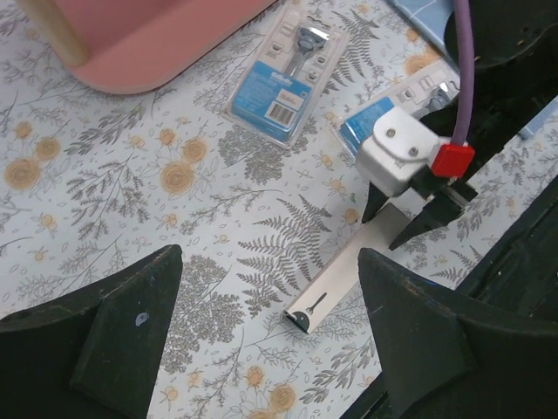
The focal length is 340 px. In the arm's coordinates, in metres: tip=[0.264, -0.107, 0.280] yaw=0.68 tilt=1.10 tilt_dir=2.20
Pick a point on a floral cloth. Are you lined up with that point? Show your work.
Floral cloth: at (113, 178)
Going straight down, the gripper lands at: (249, 276)
Error right in the picture ≈ -0.167 m
Error up in the picture ≈ 0.115 m
Picture right, in the arm's axes = (cos(yaw), sin(yaw)) = (cos(0.68), sin(0.68)) = (0.778, 0.629)
Picture up, in the arm's axes = (-sin(yaw), cos(yaw)) = (-0.629, 0.778)
Move = error right × picture right + error up × picture up = -0.167 × (0.778, 0.629) + 0.115 × (-0.629, 0.778) = (-0.202, -0.016) m
Goal = tip + move = (0.264, -0.107) + (-0.202, -0.016) = (0.062, -0.123) m
Length of the move = √((-0.202)² + (-0.016)²) = 0.203 m
Lined up (within 0.02 m)? 0.203 ≥ 0.02, so no
